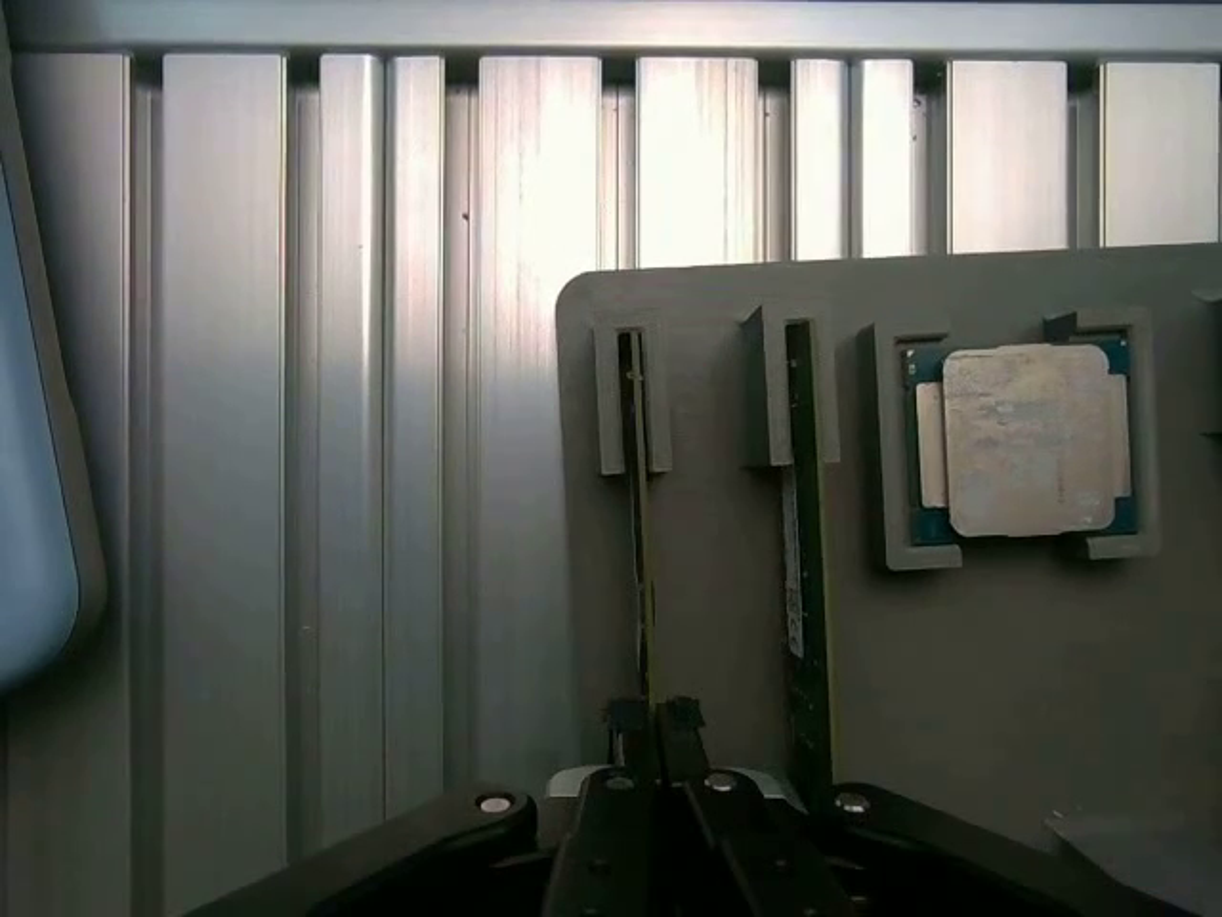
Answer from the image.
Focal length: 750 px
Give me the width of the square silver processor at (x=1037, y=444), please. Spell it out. Four centimetres.
